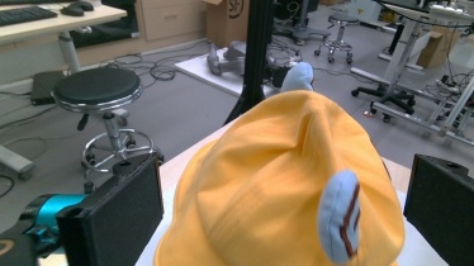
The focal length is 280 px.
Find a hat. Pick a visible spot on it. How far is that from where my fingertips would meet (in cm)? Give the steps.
Where the fingertips would meet: pixel (279, 170), depth ≈ 11.4 cm
Hat: pixel (266, 209), depth ≈ 16.3 cm
Ahead = object depth − fingertip depth = 16.3 − 11.4 = 4.9 cm
Right of the fingertips ≈ -0.3 cm
Down from the fingertips ≈ 2.7 cm
Straight-line distance = √(ahead² + right² + down²) = √(4.9² + (-0.3)² + 2.7²) = 5.6 cm
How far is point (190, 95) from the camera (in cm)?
205.8
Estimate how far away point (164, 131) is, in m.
1.685
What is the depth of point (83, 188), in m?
1.272
